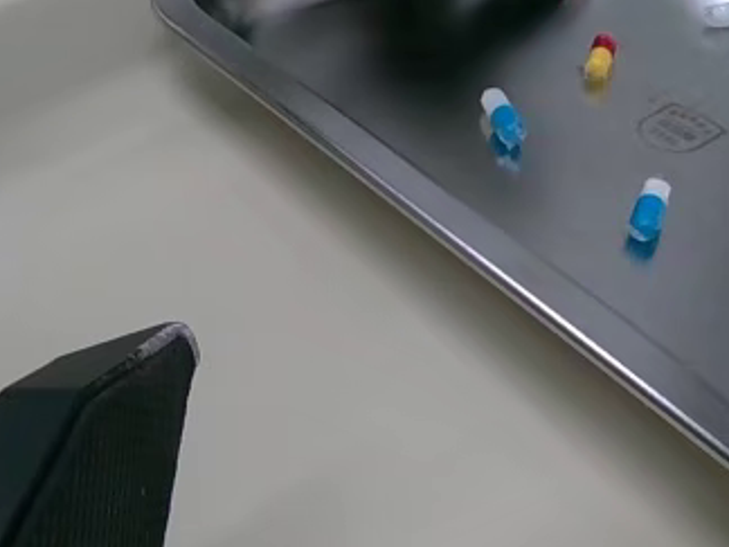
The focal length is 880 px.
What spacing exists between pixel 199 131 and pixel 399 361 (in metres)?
0.11

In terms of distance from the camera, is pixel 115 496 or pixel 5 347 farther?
pixel 5 347

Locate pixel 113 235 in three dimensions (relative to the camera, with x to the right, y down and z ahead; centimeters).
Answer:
(-6.4, -1.0, 23.2)

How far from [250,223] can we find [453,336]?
2.59 inches

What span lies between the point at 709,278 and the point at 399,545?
101 mm

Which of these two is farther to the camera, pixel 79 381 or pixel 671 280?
pixel 671 280

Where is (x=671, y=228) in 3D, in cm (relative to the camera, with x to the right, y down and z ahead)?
(7.8, -1.1, 21.9)

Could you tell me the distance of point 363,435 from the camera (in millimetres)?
179

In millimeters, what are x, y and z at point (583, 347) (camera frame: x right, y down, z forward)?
(42, 14, 166)

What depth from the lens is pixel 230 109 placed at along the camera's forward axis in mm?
273

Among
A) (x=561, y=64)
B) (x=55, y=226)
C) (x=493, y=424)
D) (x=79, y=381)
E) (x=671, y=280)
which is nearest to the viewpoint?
(x=79, y=381)

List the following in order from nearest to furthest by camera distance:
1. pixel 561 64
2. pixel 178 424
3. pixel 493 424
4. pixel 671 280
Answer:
pixel 178 424
pixel 493 424
pixel 671 280
pixel 561 64

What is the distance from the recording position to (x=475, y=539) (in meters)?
0.16

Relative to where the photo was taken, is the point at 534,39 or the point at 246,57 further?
the point at 534,39

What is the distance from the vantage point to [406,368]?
192 mm

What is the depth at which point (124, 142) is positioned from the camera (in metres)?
0.26

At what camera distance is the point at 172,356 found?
97mm

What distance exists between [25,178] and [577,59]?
170mm

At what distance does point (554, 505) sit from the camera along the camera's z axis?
0.536 feet

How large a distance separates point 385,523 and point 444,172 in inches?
4.26

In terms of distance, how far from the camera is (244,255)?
22.3 cm

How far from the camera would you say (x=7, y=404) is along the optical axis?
0.07 meters

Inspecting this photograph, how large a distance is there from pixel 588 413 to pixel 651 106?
0.392 ft
